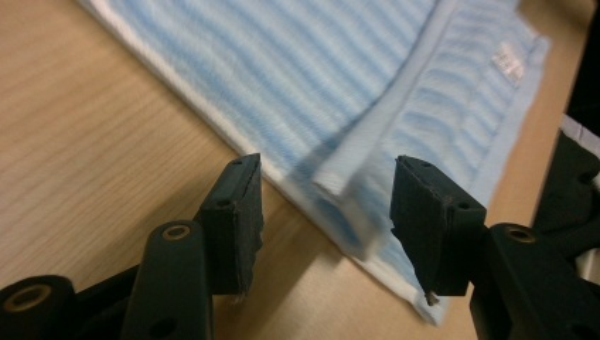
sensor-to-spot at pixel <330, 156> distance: 6 in
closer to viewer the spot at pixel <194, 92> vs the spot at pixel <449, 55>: the spot at pixel <194, 92>
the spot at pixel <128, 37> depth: 5 in
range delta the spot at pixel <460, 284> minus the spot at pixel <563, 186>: -6 in
